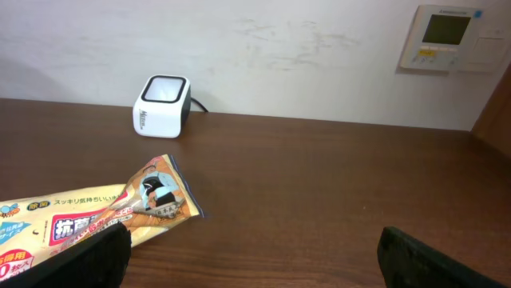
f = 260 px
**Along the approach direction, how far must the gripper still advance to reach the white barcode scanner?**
about 40.6 cm

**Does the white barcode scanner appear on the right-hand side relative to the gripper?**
no

